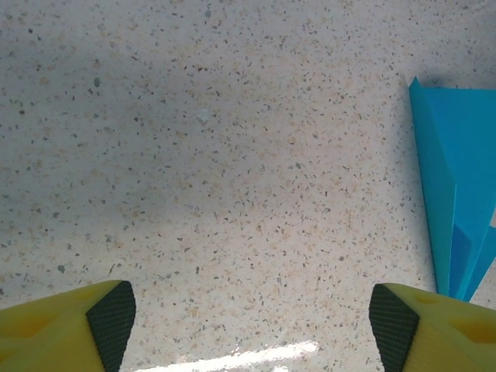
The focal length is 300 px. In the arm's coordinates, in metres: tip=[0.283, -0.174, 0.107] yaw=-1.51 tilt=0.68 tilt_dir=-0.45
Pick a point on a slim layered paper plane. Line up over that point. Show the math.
Slim layered paper plane: at (453, 119)
Spot straight below the gripper: (194, 257)
Error right in the image ~ 0.205 m
Error up in the image ~ 0.104 m
Image right, in the arm's axes = (cos(yaw), sin(yaw)) = (cos(-1.51), sin(-1.51)) = (0.061, -0.998)
Image up, in the arm's axes = (-sin(yaw), cos(yaw)) = (0.998, 0.061)
Move = error right * image right + error up * image up = 0.205 * (0.061, -0.998) + 0.104 * (0.998, 0.061) = (0.116, -0.198) m
Goal = tip + move = (0.283, -0.174) + (0.116, -0.198) = (0.399, -0.372) m
Length of the move = sqrt(0.116**2 + (-0.198)**2) = 0.229 m
Lined up before the move (within 0.02 m)? 0.229 >= 0.02, so no
